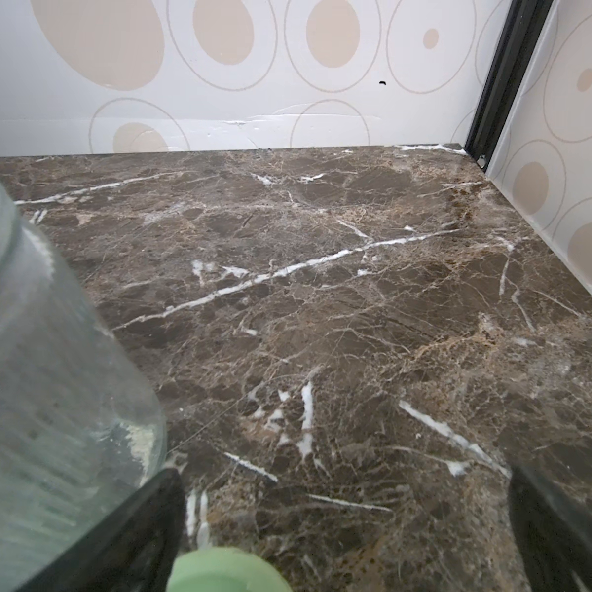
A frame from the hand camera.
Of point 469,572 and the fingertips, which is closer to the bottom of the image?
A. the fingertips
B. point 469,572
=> B
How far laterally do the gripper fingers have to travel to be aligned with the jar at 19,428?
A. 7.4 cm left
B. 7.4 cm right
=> A
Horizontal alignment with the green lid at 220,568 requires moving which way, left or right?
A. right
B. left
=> B
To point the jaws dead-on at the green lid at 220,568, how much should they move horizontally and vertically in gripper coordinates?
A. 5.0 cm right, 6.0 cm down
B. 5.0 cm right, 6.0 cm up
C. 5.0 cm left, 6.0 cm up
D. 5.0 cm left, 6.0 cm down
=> D
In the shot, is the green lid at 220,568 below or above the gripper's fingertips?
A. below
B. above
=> A
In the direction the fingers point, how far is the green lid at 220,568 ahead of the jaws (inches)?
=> 0.3 in
